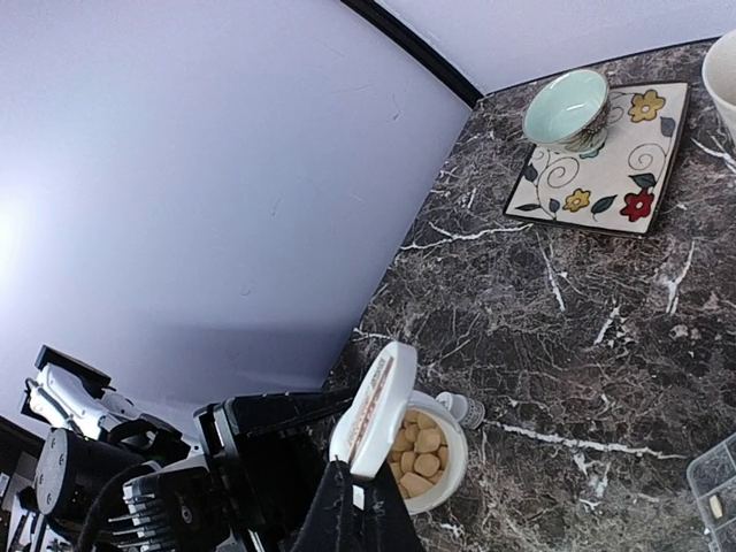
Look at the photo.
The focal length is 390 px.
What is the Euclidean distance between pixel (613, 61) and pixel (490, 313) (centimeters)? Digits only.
41.1
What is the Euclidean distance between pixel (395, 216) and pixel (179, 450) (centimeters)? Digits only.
56.3
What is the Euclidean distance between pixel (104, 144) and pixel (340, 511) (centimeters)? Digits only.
65.0
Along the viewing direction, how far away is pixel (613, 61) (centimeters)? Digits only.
42.4
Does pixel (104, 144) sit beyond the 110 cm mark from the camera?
No
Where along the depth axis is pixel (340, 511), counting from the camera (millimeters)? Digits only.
70
